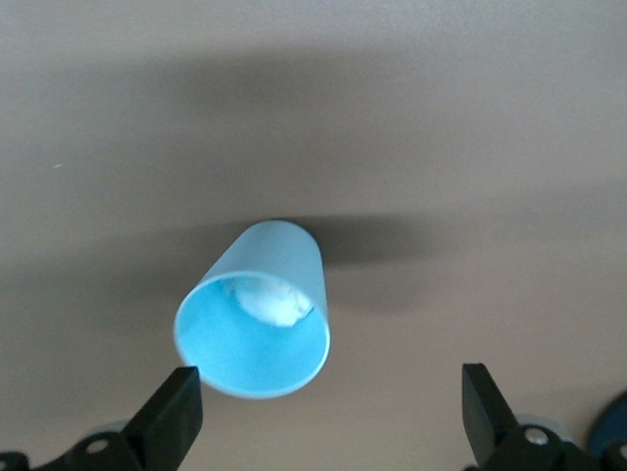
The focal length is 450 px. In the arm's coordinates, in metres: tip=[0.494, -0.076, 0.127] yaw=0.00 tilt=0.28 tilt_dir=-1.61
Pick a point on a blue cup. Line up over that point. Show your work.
Blue cup: at (250, 326)
Going straight down, the gripper lands at: (345, 223)
Error right in the picture ≈ -0.060 m
Error up in the picture ≈ -0.059 m
Picture right, in the arm's axes = (cos(yaw), sin(yaw)) = (cos(0.00), sin(0.00)) = (1.000, 0.000)
Picture up, in the arm's axes = (-sin(yaw), cos(yaw)) = (0.000, 1.000)
Move = error right × picture right + error up × picture up = -0.060 × (1.000, 0.000) + (-0.059) × (0.000, 1.000) = (-0.060, -0.059) m
Goal = tip + move = (0.494, -0.076) + (-0.060, -0.059) = (0.434, -0.135) m
Distance to move = √((-0.060)² + (-0.059)²) = 0.084 m
Lined up before the move (within 0.02 m)? 0.084 ≥ 0.02, so no
